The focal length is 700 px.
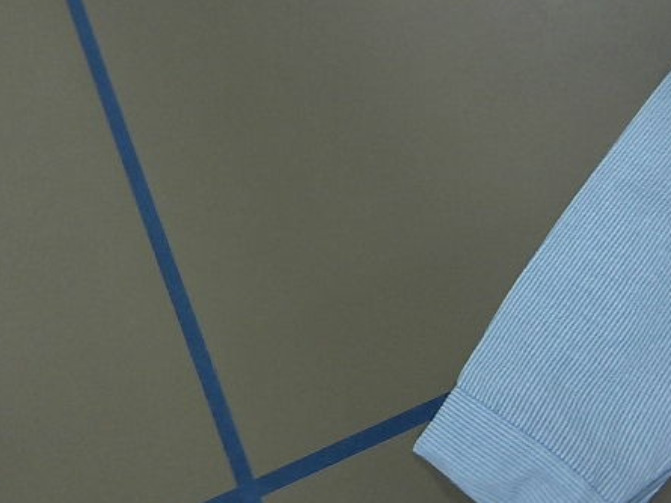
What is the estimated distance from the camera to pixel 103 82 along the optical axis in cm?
45.3

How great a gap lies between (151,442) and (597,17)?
0.38 metres

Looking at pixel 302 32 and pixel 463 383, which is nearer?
pixel 463 383

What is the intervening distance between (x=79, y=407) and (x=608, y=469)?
0.975 feet

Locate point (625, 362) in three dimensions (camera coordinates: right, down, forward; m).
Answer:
(0.163, 0.063, 0.394)

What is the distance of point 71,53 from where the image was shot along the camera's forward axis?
0.46 meters

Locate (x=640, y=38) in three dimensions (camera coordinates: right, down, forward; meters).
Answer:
(0.196, -0.137, 0.443)

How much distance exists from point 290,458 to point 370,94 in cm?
22.6

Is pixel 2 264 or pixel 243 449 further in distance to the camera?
pixel 2 264

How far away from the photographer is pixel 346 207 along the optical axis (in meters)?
0.43

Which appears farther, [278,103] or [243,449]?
[278,103]

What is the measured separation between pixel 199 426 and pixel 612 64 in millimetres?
337

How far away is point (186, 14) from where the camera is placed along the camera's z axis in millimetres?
461

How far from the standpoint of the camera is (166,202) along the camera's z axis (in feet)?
1.42

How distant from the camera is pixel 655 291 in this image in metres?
0.40

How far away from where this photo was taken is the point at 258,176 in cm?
43.4

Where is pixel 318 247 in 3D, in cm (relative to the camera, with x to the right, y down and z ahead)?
(-1.0, -0.2, 42.2)

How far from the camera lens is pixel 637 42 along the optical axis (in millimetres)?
442

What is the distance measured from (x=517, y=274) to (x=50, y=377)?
0.28m

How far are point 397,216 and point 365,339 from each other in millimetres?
77

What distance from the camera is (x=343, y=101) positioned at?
44.2 centimetres
